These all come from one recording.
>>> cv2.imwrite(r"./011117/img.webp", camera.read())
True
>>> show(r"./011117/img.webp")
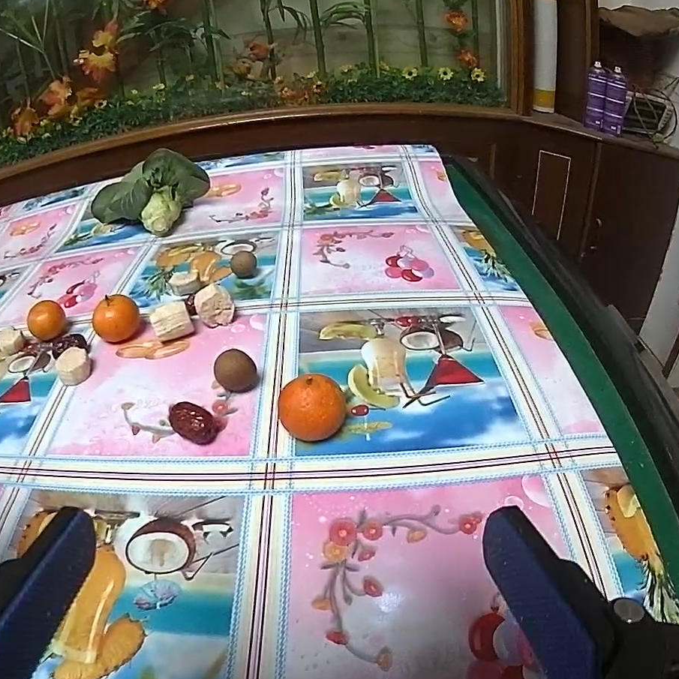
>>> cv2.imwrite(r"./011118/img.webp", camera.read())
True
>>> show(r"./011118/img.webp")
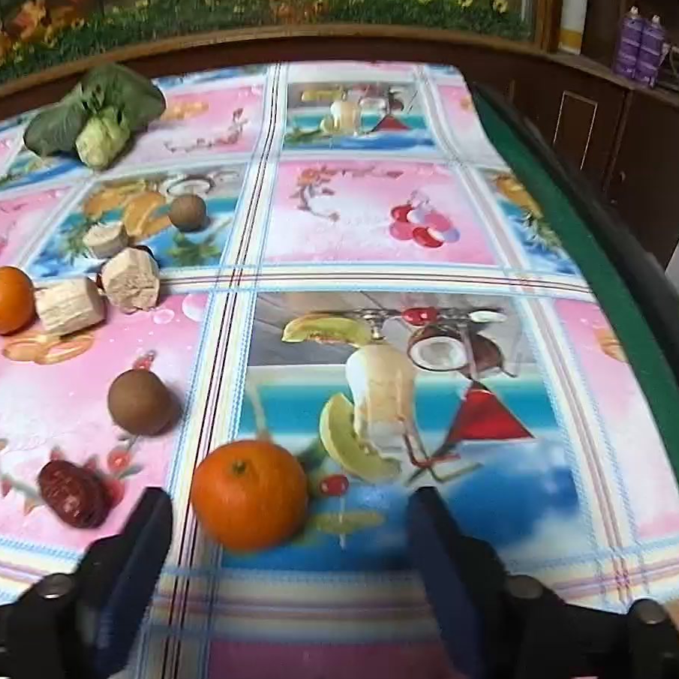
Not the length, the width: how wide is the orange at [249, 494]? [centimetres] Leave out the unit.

3.2

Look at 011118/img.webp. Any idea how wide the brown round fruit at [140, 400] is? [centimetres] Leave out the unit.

2.7

